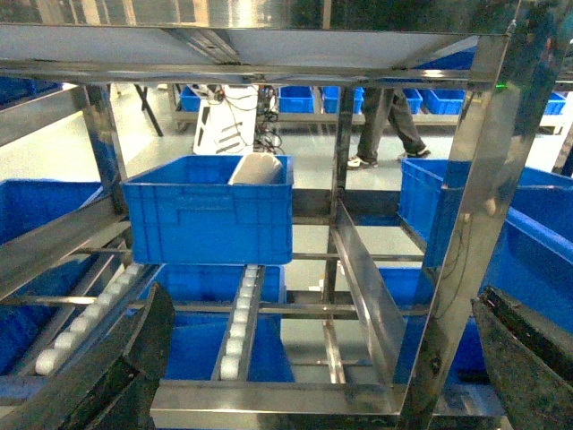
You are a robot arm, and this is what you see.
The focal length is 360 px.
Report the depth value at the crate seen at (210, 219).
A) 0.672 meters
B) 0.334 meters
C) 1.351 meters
A
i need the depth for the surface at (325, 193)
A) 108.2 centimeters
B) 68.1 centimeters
A
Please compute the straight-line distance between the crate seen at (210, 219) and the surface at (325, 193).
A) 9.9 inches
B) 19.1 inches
B
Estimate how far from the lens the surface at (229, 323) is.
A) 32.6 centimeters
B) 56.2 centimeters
B
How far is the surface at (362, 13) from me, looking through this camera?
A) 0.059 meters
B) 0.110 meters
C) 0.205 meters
C
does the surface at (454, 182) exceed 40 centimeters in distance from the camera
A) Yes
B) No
B
